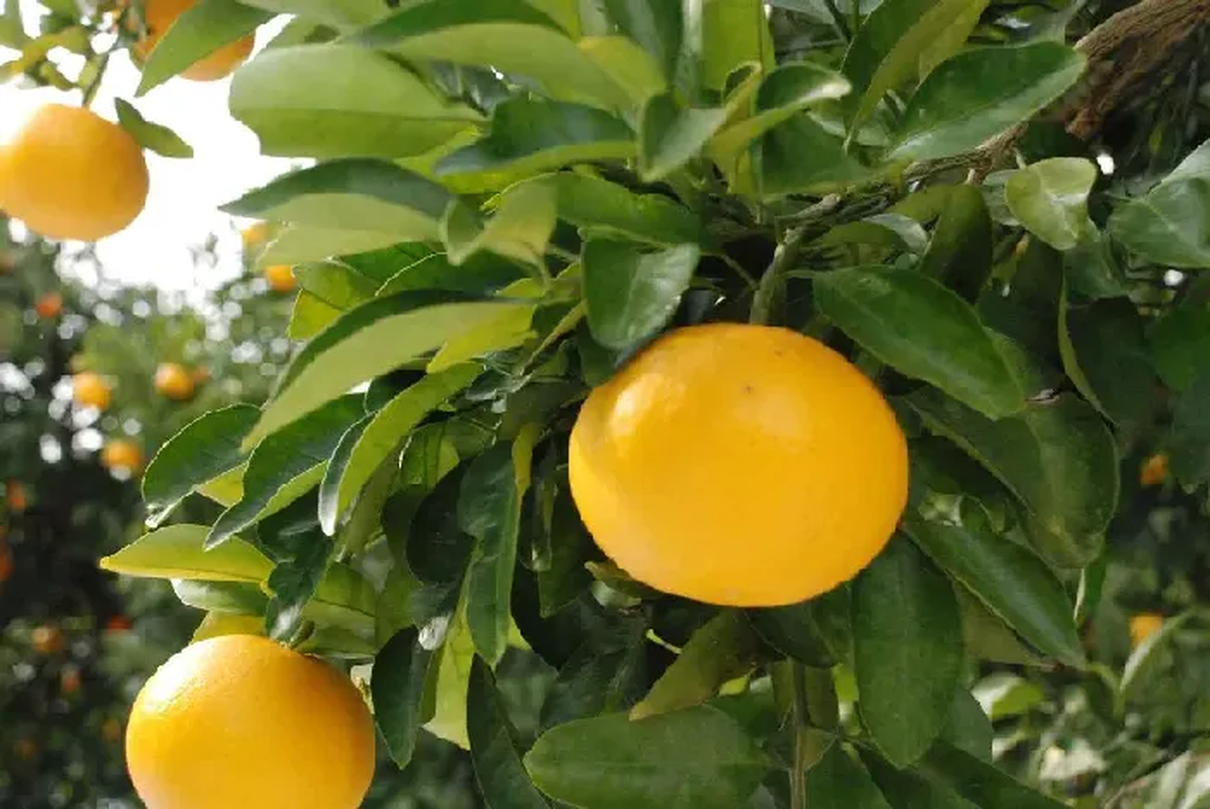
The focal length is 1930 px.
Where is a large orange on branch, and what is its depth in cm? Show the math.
Position in the image: (740, 465)
Edge pixels: (571, 455), (906, 479)
Size in pixels = √((906 - 571)² + (479 - 455)²) = 336 px
Physical size ≈ 10.1 cm
Depth = focal length · physical size / size in pixels = 1930 · 10.1 / 336 = 58.0 cm
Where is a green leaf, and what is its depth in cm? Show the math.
Position in the image: (370, 348)
Edge pixels: (246, 441), (512, 303)
Size in pixels = √((512 - 246)² + (441 - 303)²) = 300 px
Physical size ≈ 8.9 cm
Depth = focal length · physical size / size in pixels = 1930 · 8.9 / 300 = 57.3 cm
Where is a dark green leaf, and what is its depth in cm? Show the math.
Position in the image: (904, 650)
Edge pixels: (903, 538), (906, 764)
Size in pixels = √((906 - 903)² + (764 - 538)²) = 226 px
Physical size ≈ 7.8 cm
Depth = focal length · physical size / size in pixels = 1930 · 7.8 / 226 = 66.6 cm
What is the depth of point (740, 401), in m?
0.58
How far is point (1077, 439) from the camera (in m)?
0.68
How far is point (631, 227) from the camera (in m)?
0.60
